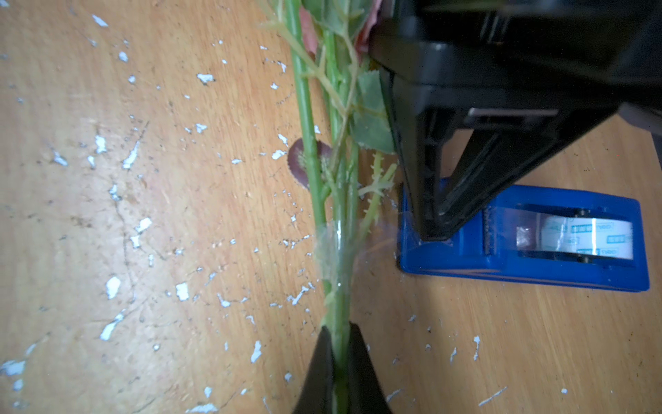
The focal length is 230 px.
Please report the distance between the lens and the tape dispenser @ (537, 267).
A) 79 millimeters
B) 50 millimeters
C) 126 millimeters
C) 126 millimeters
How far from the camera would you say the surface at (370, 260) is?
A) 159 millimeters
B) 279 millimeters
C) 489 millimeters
A) 159 millimeters
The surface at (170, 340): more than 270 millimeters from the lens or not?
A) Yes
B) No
B) No
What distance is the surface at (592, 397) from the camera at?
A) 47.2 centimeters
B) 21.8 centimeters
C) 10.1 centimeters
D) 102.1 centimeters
B) 21.8 centimeters
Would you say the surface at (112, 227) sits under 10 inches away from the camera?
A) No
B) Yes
B) Yes
